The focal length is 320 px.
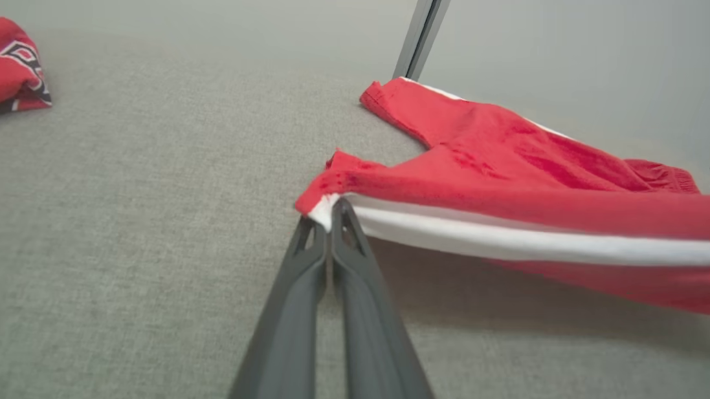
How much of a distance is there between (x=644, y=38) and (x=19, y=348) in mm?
1070

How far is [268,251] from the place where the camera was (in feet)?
0.56

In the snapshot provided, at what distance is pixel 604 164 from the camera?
291 mm

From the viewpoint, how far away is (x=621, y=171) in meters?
0.28

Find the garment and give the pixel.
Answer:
[504, 176]

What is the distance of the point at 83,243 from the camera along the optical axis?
14.7cm

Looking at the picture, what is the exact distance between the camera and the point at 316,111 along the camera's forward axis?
0.936ft

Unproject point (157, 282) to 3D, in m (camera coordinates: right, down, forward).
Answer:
(-0.094, 0.040, 0.145)

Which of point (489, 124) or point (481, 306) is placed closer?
point (481, 306)

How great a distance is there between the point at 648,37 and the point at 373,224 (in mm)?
952

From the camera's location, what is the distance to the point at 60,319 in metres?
0.12

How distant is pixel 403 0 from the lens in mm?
618

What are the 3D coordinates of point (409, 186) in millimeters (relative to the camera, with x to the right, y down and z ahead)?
(20, -5, 120)

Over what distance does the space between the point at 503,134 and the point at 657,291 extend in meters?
0.18

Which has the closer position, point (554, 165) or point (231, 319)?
point (231, 319)

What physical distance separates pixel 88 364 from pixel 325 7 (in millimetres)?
668

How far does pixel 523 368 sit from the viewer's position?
0.540 ft

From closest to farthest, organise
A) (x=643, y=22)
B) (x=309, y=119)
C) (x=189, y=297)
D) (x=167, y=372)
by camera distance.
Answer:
(x=167, y=372)
(x=189, y=297)
(x=309, y=119)
(x=643, y=22)
